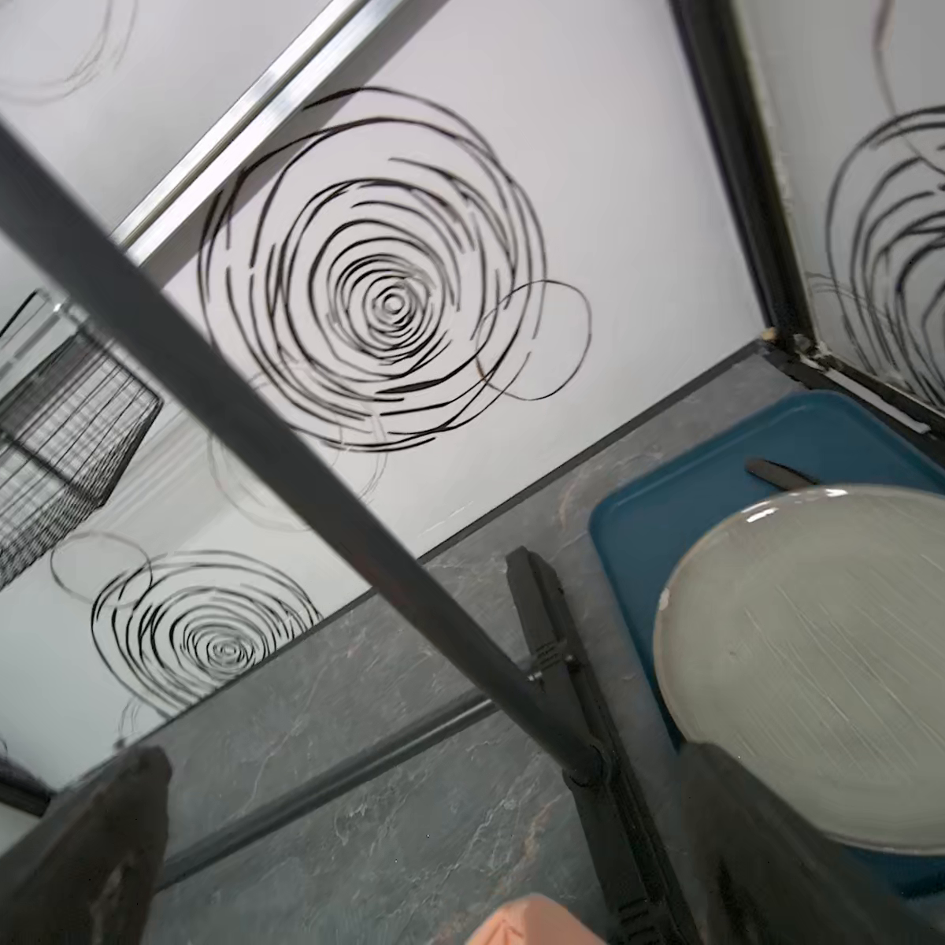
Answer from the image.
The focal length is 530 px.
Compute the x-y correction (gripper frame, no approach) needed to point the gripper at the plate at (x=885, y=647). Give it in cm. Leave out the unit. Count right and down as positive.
(25.7, 12.8)
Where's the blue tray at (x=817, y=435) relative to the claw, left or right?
right
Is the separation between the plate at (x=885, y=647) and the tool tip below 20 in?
Yes
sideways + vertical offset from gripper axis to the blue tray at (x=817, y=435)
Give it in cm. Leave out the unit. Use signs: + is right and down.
(30.3, 7.3)
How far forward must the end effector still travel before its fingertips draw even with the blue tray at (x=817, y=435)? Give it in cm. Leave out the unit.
32.1
